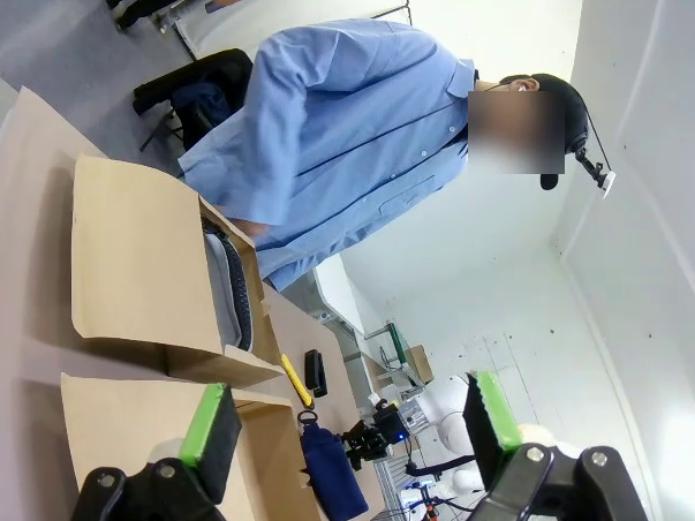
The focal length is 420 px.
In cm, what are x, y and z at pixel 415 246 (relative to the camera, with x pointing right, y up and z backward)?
(62.7, 13.4, -382.7)

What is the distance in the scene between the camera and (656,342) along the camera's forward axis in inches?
102.51

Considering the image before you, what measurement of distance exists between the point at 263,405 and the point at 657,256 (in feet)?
9.949

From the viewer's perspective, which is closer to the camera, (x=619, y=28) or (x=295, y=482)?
(x=295, y=482)

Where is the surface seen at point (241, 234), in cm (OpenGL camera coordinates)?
(-17.6, 4.4, -67.9)

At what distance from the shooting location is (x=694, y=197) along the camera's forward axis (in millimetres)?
1896

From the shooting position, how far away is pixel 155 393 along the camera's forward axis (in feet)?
1.138

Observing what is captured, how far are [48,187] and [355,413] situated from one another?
103.9 cm

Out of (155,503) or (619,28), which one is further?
(619,28)

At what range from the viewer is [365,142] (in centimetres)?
76.3

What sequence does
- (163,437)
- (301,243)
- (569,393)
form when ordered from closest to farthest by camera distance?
(163,437) < (301,243) < (569,393)

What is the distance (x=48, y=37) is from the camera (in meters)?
1.310

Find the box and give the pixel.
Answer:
(116, 410)

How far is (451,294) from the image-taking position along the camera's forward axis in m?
4.135

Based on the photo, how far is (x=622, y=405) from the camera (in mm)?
3110

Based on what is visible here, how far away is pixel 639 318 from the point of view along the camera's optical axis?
281.1 cm

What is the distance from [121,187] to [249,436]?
1.304ft

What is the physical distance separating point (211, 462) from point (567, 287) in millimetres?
4381
